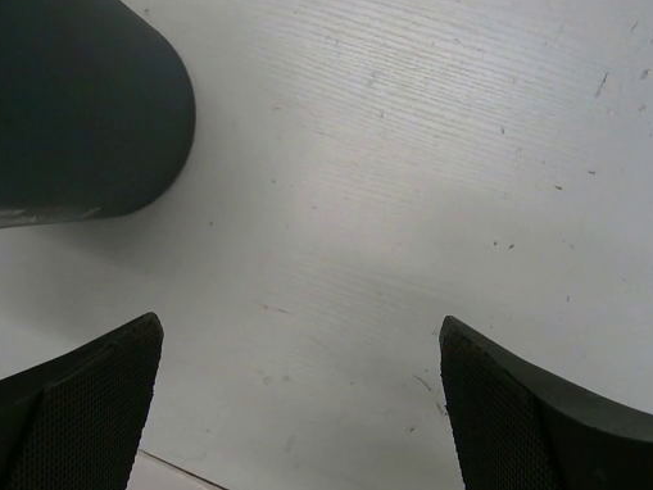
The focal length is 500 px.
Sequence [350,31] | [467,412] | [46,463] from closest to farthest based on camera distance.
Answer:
1. [46,463]
2. [467,412]
3. [350,31]

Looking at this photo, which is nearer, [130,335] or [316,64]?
[130,335]

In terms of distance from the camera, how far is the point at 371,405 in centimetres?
36.7

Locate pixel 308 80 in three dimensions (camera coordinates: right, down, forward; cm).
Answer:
(-1.3, -11.7, 36.5)

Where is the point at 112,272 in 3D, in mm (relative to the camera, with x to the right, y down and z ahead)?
(-176, 23, 408)

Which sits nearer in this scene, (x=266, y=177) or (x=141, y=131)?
(x=141, y=131)

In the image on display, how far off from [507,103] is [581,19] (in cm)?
6.6

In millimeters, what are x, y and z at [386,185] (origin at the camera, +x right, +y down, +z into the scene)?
(42, -42, 356)

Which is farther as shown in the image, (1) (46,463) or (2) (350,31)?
(2) (350,31)

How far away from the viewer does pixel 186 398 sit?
0.40 m

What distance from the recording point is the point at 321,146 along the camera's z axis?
365mm

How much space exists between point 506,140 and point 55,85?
0.27 meters

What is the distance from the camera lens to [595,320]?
0.33m

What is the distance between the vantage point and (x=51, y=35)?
215 millimetres

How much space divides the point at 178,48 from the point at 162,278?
0.583 ft

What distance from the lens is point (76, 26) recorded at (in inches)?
9.06

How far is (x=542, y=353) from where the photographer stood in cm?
33.9

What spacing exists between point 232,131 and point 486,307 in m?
0.22

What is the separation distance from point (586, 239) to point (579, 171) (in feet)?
0.15

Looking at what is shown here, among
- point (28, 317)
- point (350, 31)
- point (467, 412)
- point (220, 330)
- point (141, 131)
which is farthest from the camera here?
point (28, 317)

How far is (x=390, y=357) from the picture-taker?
0.36 metres

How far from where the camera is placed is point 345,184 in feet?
1.19

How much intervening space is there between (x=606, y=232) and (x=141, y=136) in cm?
30.6
